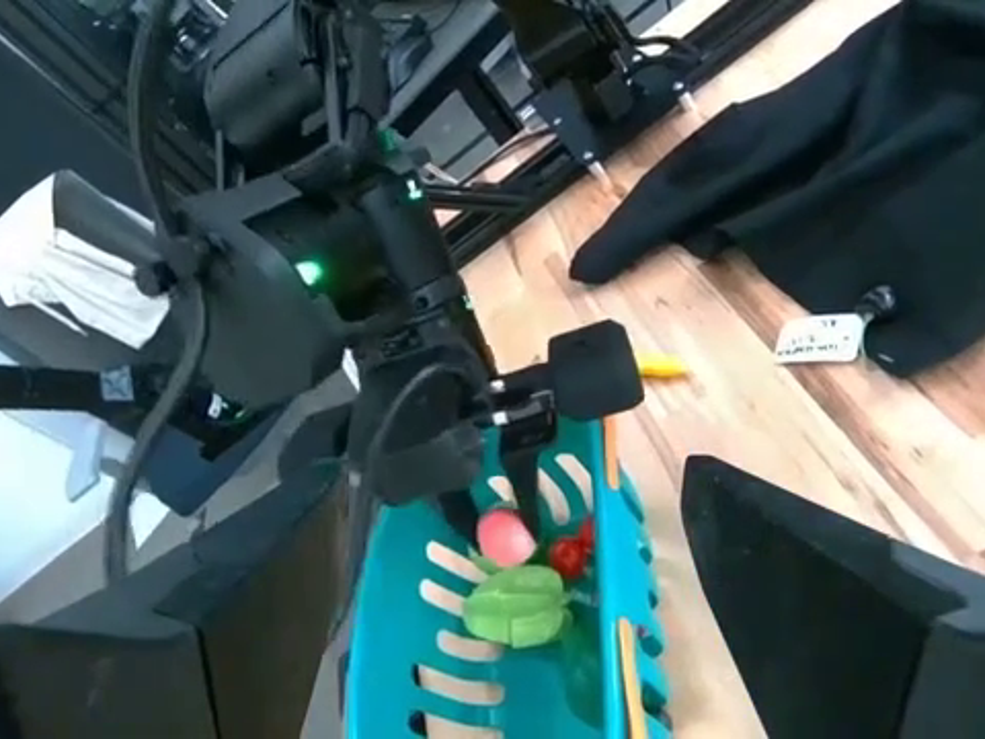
Prompt: Is the claw right of the small red tomato @ (567, 557)? Reply YES or NO.
Response: NO.

Prompt: left or right: which way does the small white tag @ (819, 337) go to reach the small red tomato @ (567, 557)?
Response: Left.

Prompt: Toward the small white tag in the image: is the small red tomato @ (567, 557) moved up or down?
Response: Up.

Prompt: Is a 10 centimeters forward movement of the gripper going to undershoot the small red tomato @ (567, 557) with the fingertips? Reply YES or NO.
Response: YES.

